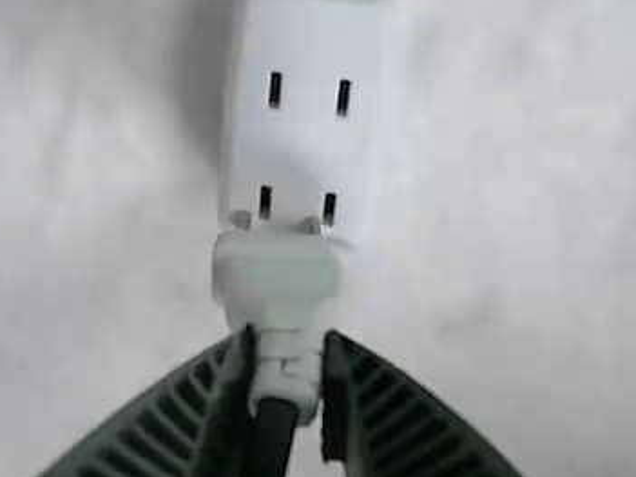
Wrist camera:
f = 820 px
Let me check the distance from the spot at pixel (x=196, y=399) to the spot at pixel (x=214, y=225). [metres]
Best guess: 0.070 m.
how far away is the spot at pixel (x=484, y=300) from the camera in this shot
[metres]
Roughly 0.185 m.
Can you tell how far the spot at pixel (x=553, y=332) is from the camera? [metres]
Its depth is about 0.189 m.
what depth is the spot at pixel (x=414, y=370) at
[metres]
The spot at pixel (x=414, y=370) sits about 0.197 m away.
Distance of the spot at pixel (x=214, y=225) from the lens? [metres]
0.178 m from the camera.
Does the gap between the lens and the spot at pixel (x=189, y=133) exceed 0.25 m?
No.
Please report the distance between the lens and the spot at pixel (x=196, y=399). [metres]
Looks like 0.113 m.
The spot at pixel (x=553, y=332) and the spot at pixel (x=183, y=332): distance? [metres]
I'd say 0.085 m.
